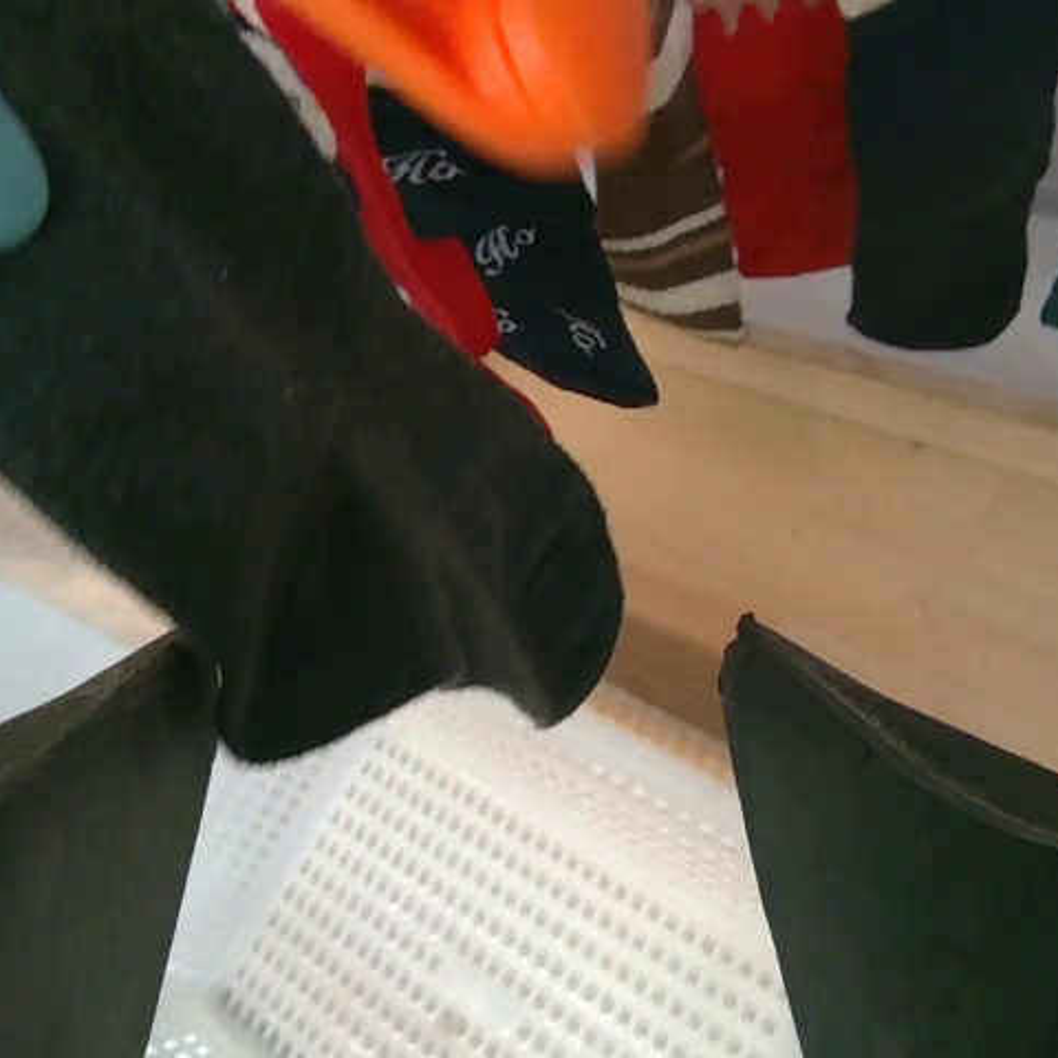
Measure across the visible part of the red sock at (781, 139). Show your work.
Real size ≈ 5.1 cm
Opposite edges: (715, 145), (847, 135)
Size in the image = √((847 - 715)² + (145 - 135)²) = 132 px
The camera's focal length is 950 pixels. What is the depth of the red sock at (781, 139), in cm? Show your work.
Depth = focal length · real size / size in the image = 950 · 5.1 / 132 = 36.7 cm
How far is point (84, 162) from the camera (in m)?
0.11
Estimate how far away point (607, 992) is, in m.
0.45
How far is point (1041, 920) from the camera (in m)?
0.07
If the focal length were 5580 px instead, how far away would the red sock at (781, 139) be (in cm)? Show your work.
Depth = focal length · real size / size in the image = 5580 · 5.1 / 132 = 215.6 cm
